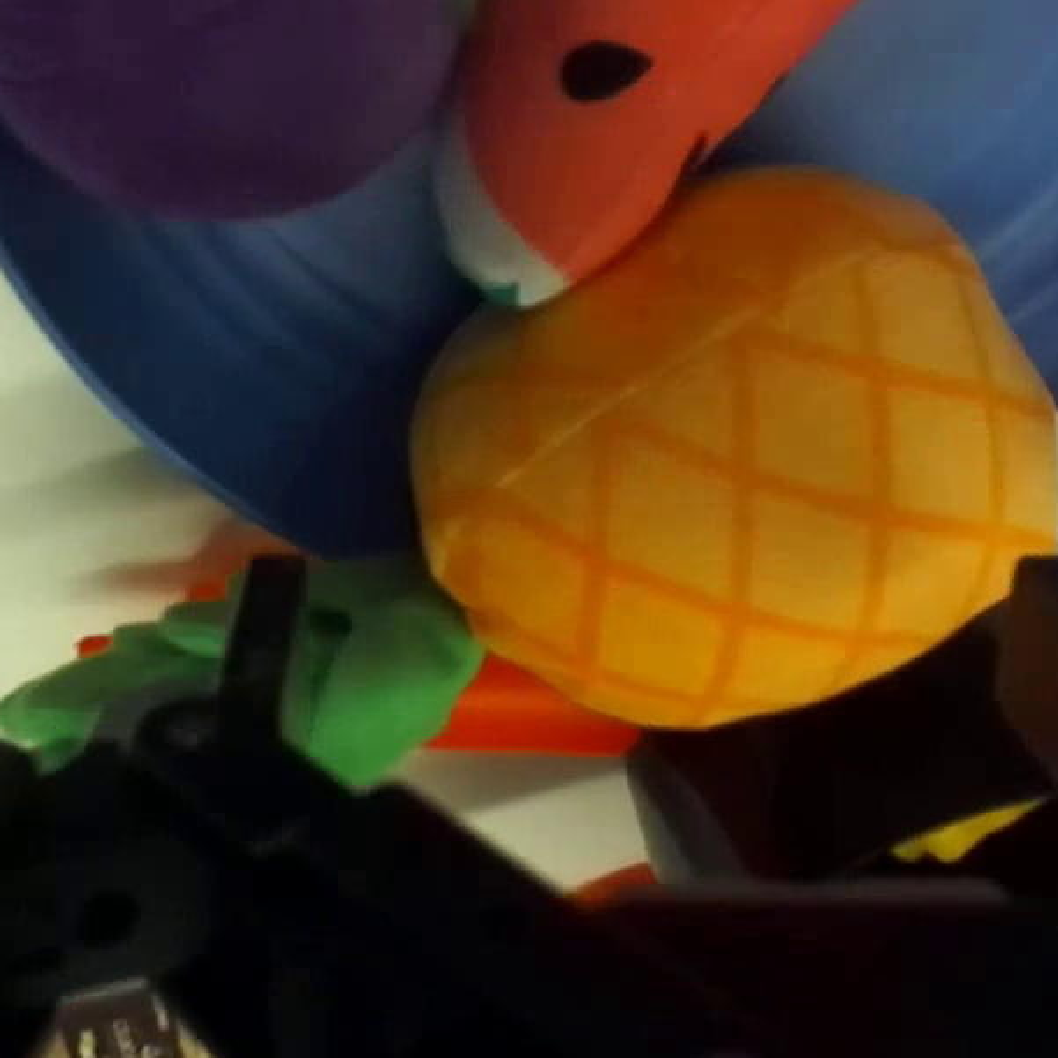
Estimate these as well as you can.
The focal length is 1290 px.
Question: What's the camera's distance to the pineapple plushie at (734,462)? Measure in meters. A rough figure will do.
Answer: Roughly 0.19 meters.

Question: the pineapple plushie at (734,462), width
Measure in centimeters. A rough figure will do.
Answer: Somewhere near 9 centimeters.

